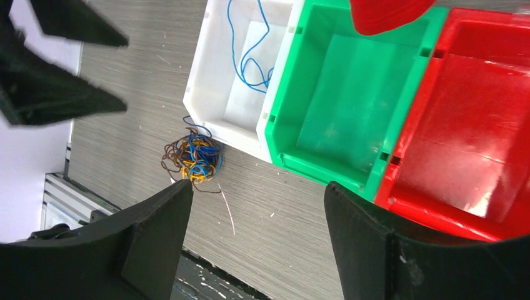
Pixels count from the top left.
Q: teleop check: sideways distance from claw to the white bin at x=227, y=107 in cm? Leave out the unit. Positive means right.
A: -4.7
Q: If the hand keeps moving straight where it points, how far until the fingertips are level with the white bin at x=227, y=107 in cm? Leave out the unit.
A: 22.2
